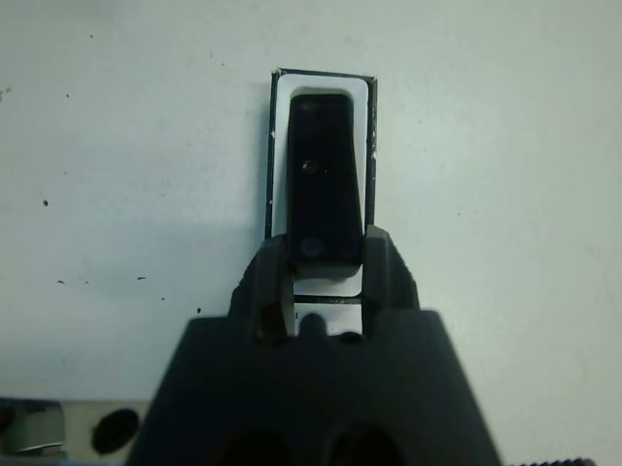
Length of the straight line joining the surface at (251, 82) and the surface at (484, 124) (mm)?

Approximately 131 mm.

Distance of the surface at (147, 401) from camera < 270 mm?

yep

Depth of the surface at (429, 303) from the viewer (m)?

It's 0.155 m away.

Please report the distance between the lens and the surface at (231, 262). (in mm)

144 mm or so.

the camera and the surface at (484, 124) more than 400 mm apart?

nope

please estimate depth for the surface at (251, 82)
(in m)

Somewhere near 0.150 m.

